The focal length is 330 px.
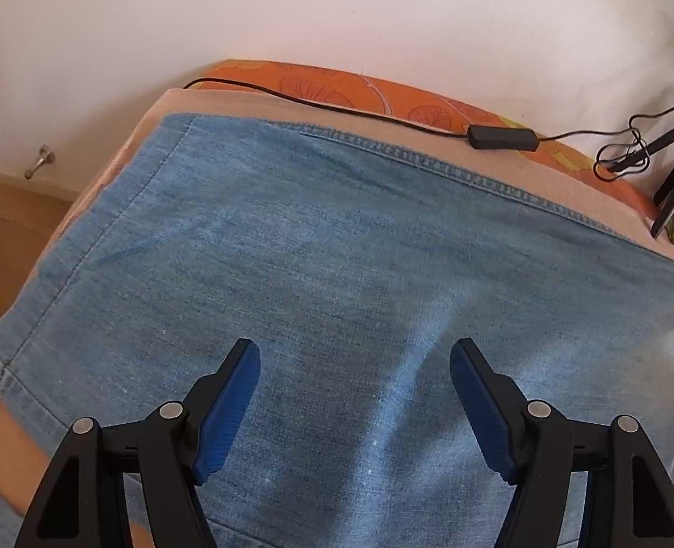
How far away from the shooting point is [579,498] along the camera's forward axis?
96 mm

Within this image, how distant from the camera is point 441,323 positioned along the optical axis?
145 millimetres

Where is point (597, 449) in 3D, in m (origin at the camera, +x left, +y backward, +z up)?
(-0.062, -0.054, -0.044)

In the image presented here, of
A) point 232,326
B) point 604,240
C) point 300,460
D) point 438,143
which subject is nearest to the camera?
point 300,460

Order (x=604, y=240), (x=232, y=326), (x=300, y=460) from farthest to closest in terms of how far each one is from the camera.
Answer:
1. (x=604, y=240)
2. (x=232, y=326)
3. (x=300, y=460)

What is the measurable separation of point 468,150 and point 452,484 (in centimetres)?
24.7

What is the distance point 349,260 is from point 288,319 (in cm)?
4.3

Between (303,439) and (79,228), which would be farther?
(79,228)

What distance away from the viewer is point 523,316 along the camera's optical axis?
15.3 cm

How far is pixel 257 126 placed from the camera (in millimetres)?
211

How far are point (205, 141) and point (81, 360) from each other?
0.152 m

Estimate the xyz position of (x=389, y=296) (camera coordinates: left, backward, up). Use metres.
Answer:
(-0.024, -0.150, -0.010)

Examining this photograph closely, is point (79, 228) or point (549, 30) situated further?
point (549, 30)

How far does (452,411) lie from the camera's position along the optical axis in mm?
122

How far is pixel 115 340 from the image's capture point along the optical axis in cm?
11.9

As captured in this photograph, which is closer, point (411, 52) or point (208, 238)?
point (208, 238)

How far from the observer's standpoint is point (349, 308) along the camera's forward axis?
144 mm

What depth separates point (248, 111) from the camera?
0.789 ft

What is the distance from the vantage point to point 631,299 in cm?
16.5

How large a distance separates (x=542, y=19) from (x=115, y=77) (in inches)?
20.15

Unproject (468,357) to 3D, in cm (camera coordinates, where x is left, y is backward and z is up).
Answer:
(-4.1, -9.6, -2.6)

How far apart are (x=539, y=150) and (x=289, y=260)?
0.287 metres

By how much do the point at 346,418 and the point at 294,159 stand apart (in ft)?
0.489
